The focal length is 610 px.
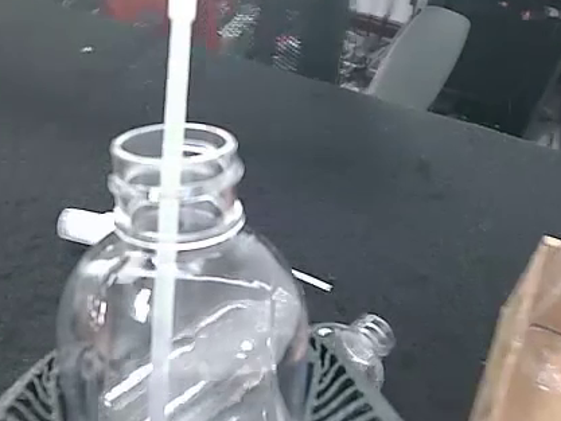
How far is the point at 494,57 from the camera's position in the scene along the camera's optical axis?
1477 millimetres

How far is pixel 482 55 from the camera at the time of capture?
4.835 ft

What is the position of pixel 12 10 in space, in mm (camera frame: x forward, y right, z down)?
(613, -272, -204)

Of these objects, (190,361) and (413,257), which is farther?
(413,257)

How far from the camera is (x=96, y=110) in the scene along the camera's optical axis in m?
0.497

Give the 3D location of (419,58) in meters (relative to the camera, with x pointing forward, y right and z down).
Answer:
(0.813, 0.174, -0.192)

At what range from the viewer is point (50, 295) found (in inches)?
13.93

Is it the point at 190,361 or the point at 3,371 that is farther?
the point at 3,371

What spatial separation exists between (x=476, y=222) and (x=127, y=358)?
377 millimetres

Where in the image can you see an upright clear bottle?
(180, 292)

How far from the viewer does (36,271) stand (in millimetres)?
364

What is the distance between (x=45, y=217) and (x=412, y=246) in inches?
9.75

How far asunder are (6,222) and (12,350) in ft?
0.339

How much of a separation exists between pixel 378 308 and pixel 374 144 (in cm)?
16.6

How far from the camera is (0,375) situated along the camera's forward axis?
31.0 centimetres

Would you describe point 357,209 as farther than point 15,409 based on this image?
Yes

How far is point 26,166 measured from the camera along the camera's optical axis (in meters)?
0.434

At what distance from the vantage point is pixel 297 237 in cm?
41.8
